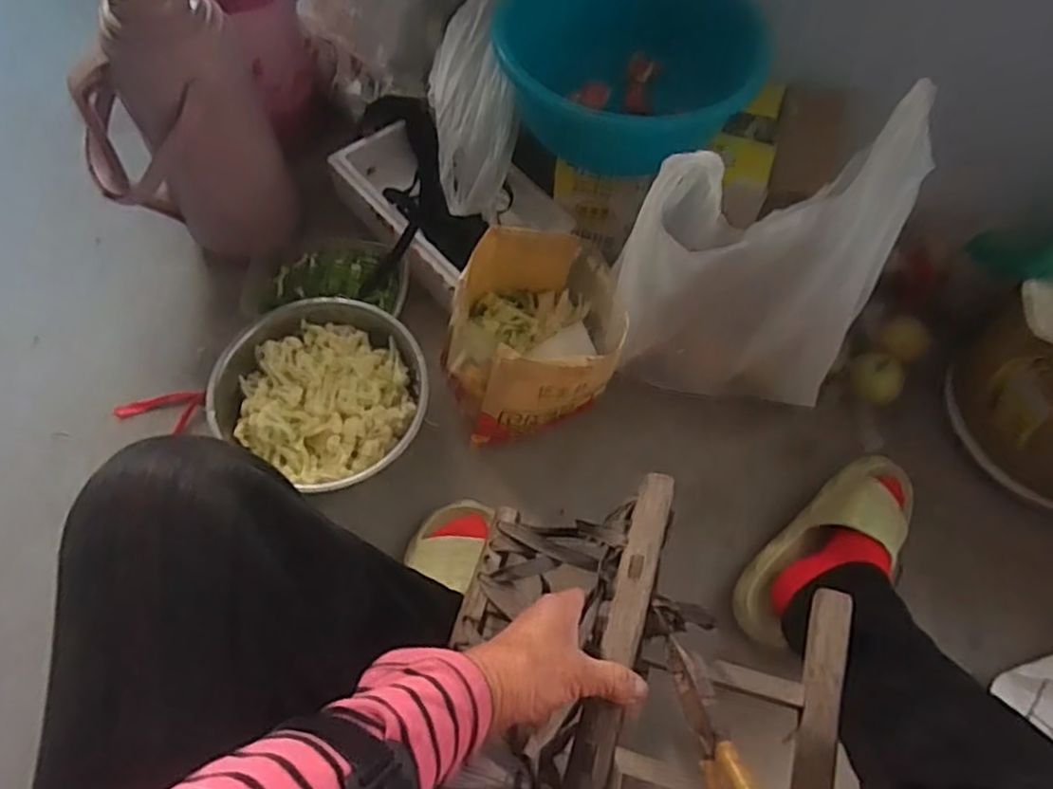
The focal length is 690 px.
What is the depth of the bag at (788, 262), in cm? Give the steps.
Opposite edges: (926, 78), (767, 400)
Real span ≈ 38.9 cm
Span in pixels = √((926 − 767)² + (400 − 78)²) = 359 px
Depth = focal length × real span / span in pixels = 690 × 38.9 / 359 = 74.8 cm
